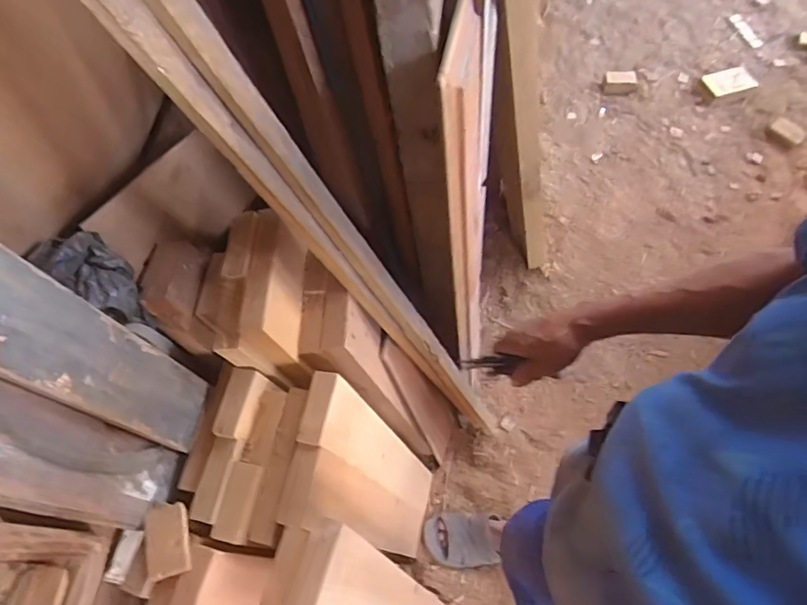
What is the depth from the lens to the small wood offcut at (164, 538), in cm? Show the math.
Edges: (163, 504), (169, 577)
True size parallel to the image plane ≈ 9.1 cm
Size in pixels = sqrt((169 - 163)^2 + (577 - 504)^2) = 73 px
Focal length ≈ 530 px
Distance from the camera = focal length * true size / size in pixels = 530 * 9.1 / 73 = 66.1 cm
